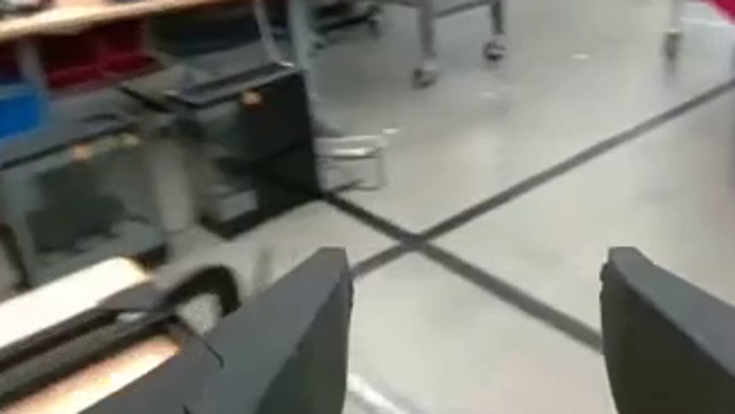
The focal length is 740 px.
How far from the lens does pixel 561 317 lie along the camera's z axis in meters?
2.04

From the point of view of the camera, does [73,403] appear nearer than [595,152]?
Yes

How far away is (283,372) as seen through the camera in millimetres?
68

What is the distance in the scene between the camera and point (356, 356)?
2025mm

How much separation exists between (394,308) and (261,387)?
2.15 meters

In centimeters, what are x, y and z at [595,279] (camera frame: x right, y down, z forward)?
(68.7, 21.5, 218.1)

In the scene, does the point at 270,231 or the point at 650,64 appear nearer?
the point at 270,231

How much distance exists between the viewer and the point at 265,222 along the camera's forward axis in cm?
273.1

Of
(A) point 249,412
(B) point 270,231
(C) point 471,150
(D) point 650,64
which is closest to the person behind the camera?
(A) point 249,412

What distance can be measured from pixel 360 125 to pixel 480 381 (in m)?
1.83

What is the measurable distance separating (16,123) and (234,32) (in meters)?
1.10

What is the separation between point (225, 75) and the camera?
2.69 metres

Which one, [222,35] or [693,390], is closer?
[693,390]

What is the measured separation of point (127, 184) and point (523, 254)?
4.294 feet

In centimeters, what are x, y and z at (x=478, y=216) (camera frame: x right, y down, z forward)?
(39.8, 3.0, 259.8)

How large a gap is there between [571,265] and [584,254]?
0.09m

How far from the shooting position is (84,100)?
335.3cm

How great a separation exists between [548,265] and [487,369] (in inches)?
20.03

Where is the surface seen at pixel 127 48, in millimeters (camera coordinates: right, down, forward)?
(-1143, -761, 3505)

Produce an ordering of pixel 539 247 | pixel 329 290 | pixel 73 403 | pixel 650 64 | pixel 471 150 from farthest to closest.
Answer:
pixel 650 64
pixel 471 150
pixel 539 247
pixel 73 403
pixel 329 290

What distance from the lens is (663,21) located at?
14.516ft

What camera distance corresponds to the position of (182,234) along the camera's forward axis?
2711mm

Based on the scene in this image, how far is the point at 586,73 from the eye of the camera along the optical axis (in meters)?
3.76
